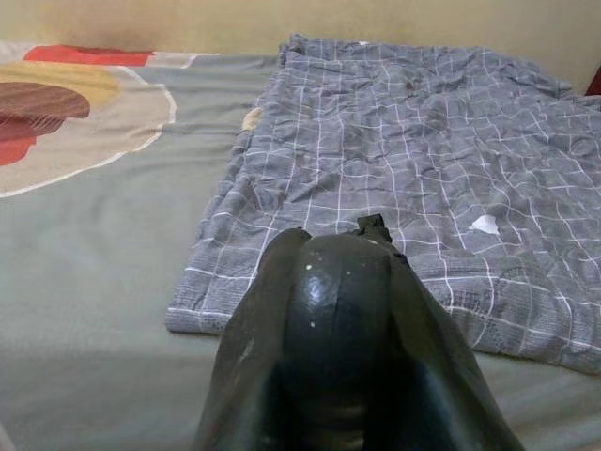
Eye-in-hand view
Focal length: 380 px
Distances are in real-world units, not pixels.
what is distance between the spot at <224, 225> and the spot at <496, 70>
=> 751 mm
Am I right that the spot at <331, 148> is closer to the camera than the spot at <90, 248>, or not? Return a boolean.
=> false
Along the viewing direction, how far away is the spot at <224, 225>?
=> 393 mm
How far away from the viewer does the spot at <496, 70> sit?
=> 837 mm
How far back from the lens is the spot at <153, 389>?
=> 336 mm
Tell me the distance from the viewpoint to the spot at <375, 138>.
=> 605 mm
